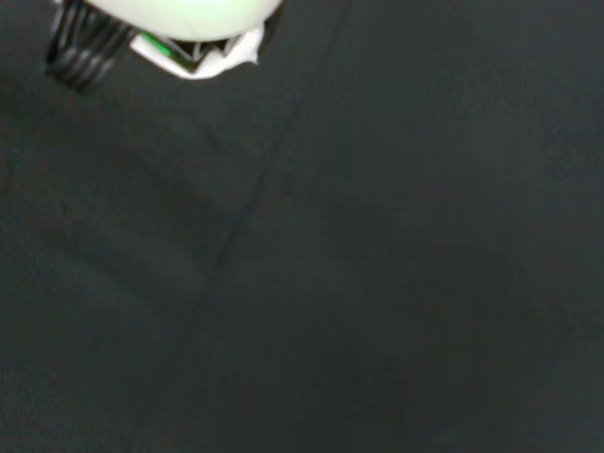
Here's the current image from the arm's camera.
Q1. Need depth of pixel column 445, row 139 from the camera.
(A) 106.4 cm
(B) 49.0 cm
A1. (B) 49.0 cm

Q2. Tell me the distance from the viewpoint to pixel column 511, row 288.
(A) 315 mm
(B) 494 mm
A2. (B) 494 mm

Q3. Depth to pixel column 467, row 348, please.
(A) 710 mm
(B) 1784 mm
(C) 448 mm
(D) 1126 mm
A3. (C) 448 mm

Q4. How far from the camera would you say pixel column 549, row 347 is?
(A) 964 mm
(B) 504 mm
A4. (B) 504 mm

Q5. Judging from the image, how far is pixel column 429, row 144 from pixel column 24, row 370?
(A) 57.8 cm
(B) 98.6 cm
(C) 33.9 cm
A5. (C) 33.9 cm

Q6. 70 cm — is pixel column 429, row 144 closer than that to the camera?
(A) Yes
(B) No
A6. (A) Yes

